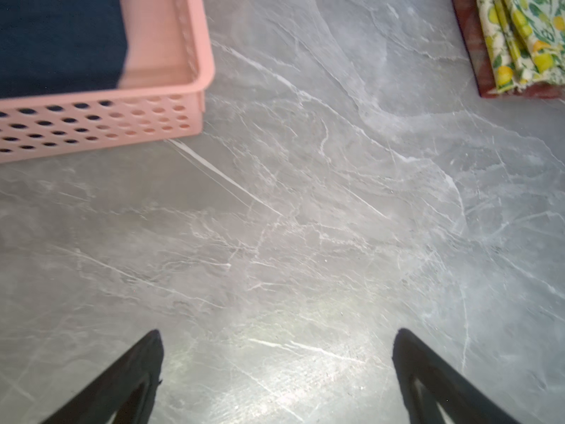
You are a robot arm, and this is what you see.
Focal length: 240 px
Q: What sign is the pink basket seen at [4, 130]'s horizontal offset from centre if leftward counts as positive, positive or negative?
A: positive
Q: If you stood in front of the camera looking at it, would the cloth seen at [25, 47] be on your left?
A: no
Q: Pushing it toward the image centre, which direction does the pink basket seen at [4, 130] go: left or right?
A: right
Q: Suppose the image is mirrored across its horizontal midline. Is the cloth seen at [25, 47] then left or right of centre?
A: left
